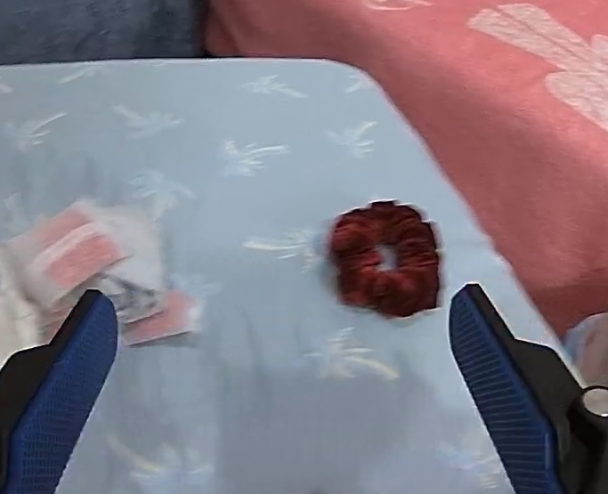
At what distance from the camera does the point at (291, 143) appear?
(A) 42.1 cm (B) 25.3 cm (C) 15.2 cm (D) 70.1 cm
(A) 42.1 cm

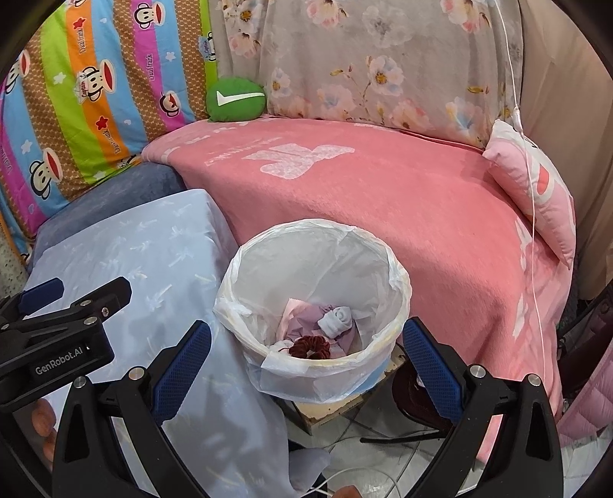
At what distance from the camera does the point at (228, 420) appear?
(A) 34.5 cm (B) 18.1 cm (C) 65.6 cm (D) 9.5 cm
(B) 18.1 cm

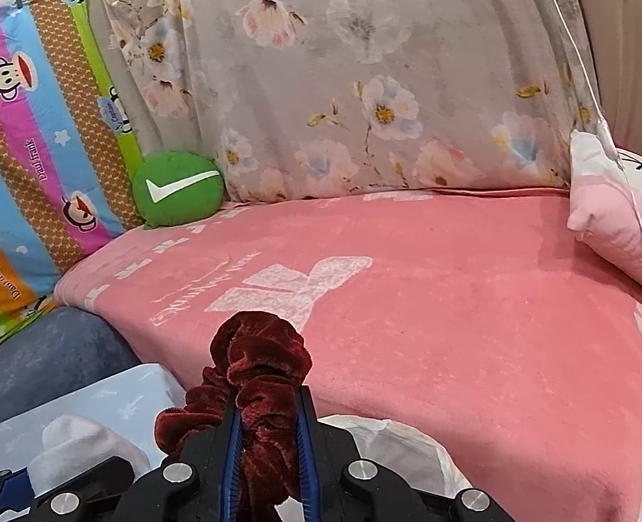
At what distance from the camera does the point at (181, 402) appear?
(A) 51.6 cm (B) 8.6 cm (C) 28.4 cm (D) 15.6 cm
(A) 51.6 cm

